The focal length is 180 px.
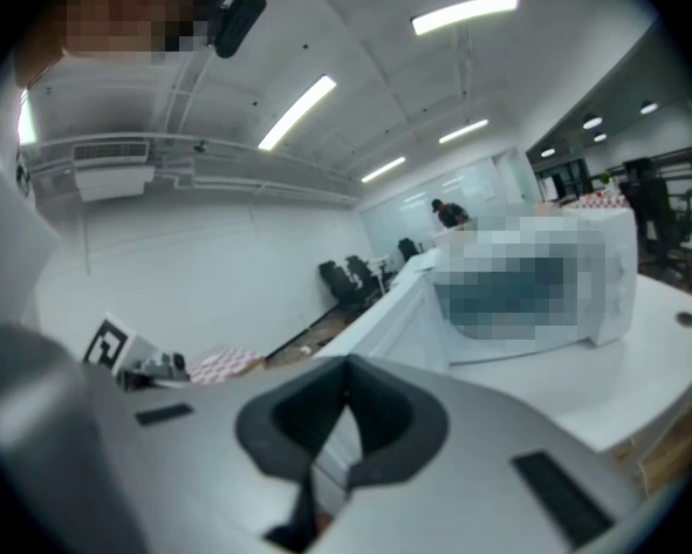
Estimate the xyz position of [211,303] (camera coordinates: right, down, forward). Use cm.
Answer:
(-195.5, 40.9, 219.1)

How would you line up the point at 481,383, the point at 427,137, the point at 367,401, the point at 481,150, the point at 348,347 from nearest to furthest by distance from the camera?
the point at 367,401 → the point at 348,347 → the point at 481,383 → the point at 481,150 → the point at 427,137

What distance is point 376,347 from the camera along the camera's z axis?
0.184 meters

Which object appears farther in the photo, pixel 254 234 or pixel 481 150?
pixel 481 150

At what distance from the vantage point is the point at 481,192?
3.733 m

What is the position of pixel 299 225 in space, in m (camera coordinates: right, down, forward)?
(-1.078, -1.180, 3.859)

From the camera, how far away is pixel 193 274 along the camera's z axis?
6.807 feet

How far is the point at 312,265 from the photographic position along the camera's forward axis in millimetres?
3879

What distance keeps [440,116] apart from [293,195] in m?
4.103

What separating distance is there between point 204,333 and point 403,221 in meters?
5.481

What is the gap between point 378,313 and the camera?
0.220 m

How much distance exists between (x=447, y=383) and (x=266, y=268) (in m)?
3.322

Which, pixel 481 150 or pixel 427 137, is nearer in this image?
pixel 481 150

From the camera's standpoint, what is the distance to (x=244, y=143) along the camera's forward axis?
248.7 cm

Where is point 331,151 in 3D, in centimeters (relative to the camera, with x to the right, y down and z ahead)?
(-37.4, -328.1, 398.7)

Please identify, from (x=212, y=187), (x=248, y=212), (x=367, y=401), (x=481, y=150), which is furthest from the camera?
(x=481, y=150)

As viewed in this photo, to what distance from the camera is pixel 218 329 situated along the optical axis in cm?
218.1

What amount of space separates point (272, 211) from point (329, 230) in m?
1.685

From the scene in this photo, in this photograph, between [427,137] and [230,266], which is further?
[427,137]

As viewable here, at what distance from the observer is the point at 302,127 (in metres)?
2.770

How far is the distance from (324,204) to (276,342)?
380.7 cm

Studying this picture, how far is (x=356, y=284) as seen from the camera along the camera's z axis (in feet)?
11.370

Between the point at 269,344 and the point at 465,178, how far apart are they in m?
6.069
